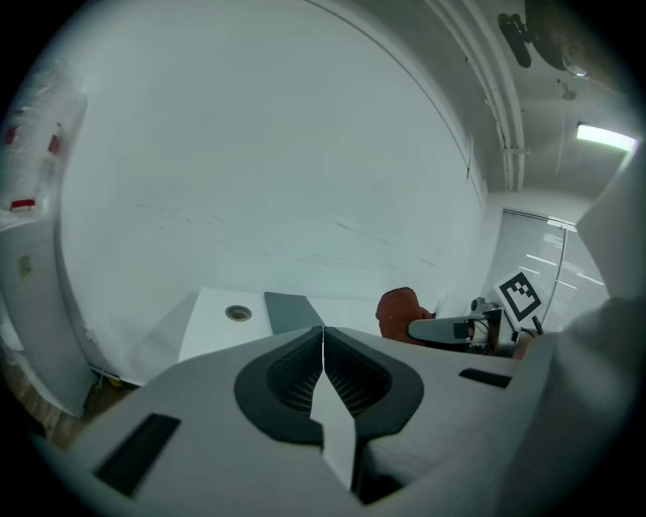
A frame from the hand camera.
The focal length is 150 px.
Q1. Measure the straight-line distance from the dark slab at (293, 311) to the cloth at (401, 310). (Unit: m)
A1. ~0.331 m.

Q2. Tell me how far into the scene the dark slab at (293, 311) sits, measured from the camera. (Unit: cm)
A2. ~44.7 cm.

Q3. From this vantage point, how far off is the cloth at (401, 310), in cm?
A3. ~20.3 cm.

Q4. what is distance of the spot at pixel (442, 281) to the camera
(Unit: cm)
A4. ~132.4 cm.

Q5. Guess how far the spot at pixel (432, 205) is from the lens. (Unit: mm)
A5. ~907 mm.

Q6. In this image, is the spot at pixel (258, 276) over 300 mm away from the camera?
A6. Yes.

